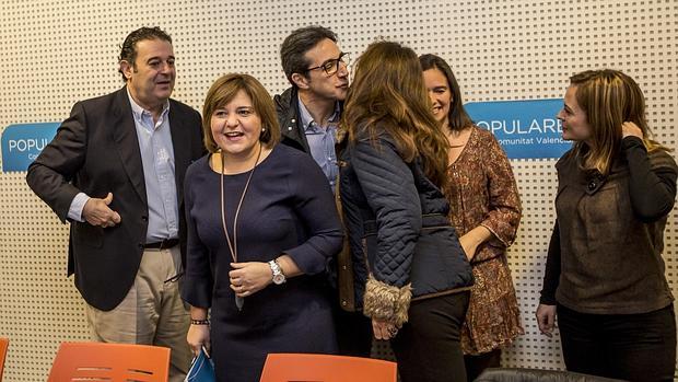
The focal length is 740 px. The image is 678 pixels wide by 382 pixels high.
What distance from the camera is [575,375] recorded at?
2.03 meters

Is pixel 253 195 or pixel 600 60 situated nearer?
pixel 253 195

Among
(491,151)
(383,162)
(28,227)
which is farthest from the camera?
(28,227)

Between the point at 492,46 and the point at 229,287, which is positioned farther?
the point at 492,46

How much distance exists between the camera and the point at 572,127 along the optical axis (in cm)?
282

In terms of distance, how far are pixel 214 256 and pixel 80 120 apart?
120cm

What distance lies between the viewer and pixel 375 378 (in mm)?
2176

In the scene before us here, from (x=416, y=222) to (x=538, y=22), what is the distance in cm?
161

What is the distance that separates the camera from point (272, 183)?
2.67m

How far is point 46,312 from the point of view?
465cm

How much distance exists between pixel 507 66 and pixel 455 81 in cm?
58

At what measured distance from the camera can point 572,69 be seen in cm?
356

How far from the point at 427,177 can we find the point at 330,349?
734mm

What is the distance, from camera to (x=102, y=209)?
338 cm

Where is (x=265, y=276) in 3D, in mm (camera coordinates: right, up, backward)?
(-259, -299, -2607)

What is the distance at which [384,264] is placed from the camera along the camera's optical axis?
2.50 meters

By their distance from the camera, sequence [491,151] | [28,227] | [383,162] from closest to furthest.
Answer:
1. [383,162]
2. [491,151]
3. [28,227]

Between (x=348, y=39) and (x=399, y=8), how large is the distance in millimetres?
314

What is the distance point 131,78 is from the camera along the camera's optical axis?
3570 millimetres

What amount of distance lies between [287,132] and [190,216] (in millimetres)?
580

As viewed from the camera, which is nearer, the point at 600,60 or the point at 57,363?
the point at 57,363

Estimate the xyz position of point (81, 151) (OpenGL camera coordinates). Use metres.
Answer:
(-1.21, 0.19, -3.50)

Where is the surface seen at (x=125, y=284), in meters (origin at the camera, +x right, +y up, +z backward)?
(-1.01, -0.44, -3.51)
